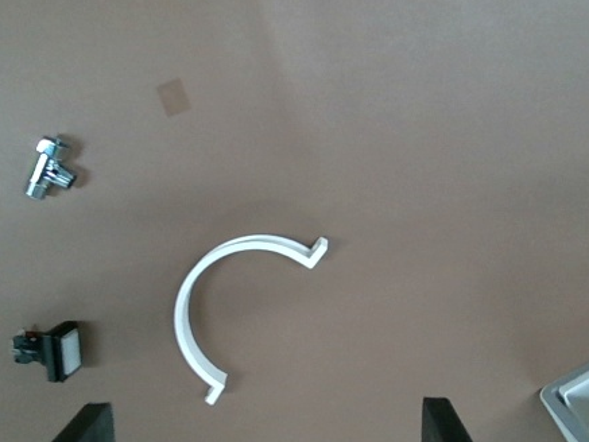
distance from camera to the surface at column 37, row 77? Round it. Say it as you would aloud.

Forty-seven centimetres

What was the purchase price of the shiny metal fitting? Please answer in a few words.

The photo cannot show that.

Find the depth of the white curved clip @ column 183, row 303. Round it. Say it as you would aloud.

Fifty centimetres

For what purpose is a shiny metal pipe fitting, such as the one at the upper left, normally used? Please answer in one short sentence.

It is normally used to join pipes, hoses or similar lines together.

Distance of the surface at column 498, row 228 from camera < 80 centimetres? Yes or no?

Yes

How far is it from the surface at column 233, row 55 over to the white curved clip @ column 183, row 303? Round it. Say it as you would aloud.

Twenty-three centimetres

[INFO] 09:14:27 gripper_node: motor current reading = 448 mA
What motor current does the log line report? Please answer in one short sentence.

The log line reports a motor current of 448 mA.

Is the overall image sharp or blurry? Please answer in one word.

Sharp

